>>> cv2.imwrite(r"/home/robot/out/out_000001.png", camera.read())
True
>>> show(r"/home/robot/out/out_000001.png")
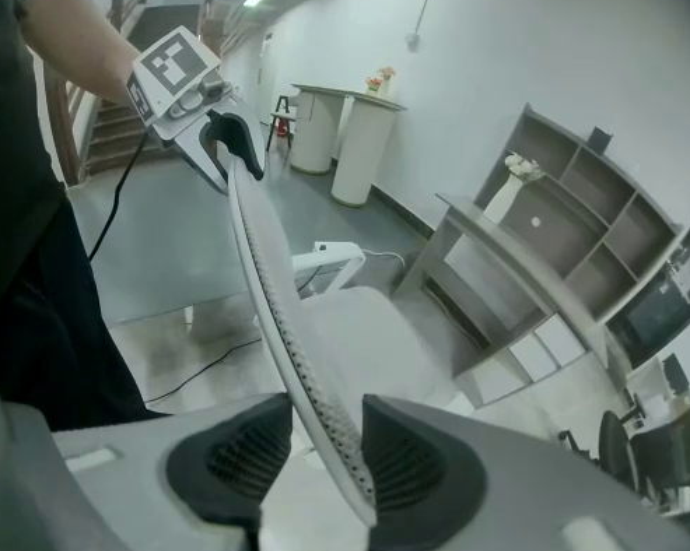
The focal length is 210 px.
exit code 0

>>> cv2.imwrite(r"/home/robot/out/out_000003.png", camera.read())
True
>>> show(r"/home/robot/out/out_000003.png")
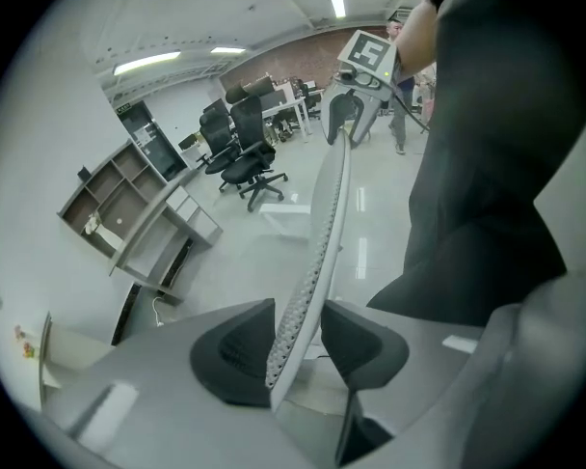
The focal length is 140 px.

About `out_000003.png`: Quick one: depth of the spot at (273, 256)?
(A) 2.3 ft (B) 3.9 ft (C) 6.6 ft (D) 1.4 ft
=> B
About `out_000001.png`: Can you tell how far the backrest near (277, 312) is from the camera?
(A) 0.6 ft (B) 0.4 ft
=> B
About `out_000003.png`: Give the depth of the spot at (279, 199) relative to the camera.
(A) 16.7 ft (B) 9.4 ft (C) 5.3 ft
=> C
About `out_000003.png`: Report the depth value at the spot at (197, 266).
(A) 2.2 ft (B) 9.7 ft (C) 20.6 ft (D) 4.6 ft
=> D
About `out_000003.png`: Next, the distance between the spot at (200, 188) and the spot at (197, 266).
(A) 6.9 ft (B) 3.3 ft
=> A
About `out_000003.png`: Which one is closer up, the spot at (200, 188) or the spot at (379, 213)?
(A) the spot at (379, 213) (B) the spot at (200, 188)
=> A
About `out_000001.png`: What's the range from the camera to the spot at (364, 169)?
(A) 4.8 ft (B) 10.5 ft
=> A
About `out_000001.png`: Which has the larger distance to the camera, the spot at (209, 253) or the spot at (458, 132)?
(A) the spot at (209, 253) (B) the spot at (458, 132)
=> B
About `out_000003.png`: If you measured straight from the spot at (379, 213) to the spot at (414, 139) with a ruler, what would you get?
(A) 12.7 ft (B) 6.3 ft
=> B
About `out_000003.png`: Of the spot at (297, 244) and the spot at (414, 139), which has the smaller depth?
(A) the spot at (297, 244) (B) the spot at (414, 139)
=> A
